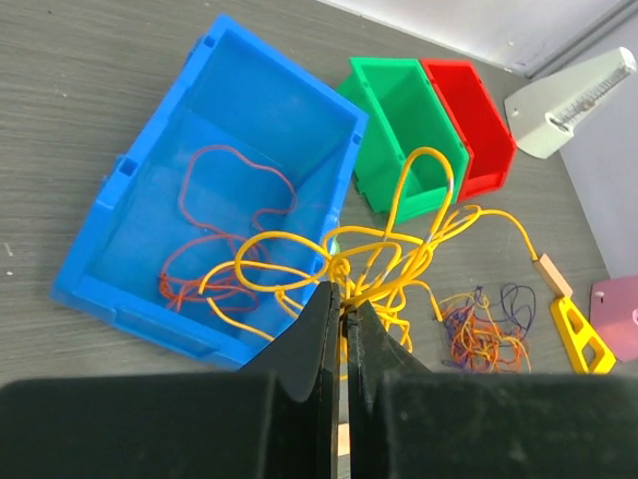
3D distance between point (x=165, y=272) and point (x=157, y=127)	13 cm
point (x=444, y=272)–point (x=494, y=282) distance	9 cm
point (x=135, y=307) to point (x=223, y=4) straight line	39 cm
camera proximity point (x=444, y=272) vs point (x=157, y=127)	point (x=157, y=127)
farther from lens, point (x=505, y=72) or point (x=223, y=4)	point (x=505, y=72)
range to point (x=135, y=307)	32 cm
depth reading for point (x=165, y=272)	39 cm
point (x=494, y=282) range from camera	62 cm
